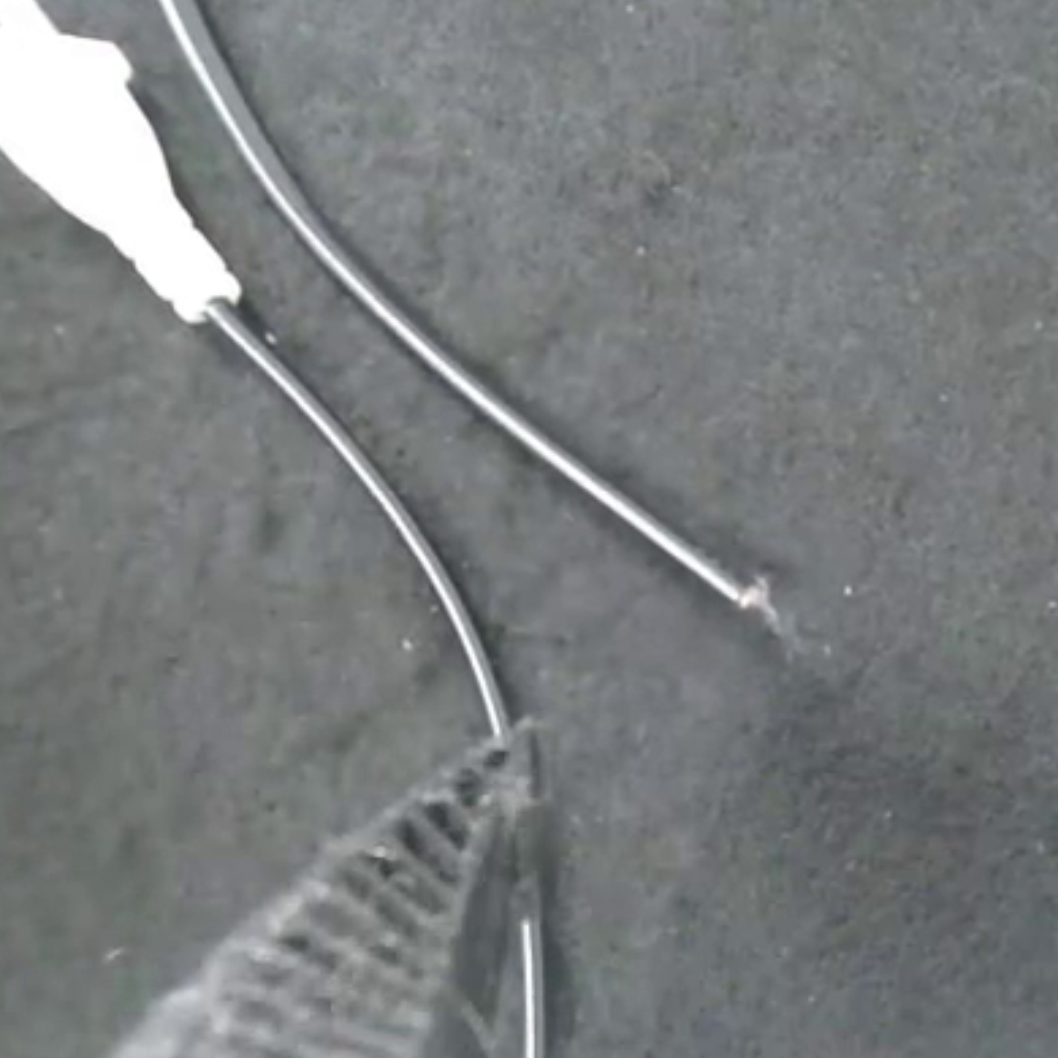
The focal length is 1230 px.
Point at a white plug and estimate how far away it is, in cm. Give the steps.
Position in the image: (42, 90)
Opposite edges: (33, 180), (128, 68)
Size in pixels = √((128 - 33)² + (180 - 68)²) = 147 px
Real size ≈ 2.0 cm
Depth = focal length × real size / size in pixels = 1230 × 2.0 / 147 = 16.7 cm
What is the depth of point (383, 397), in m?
0.167
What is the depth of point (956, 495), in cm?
16.3
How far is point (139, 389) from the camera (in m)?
0.169
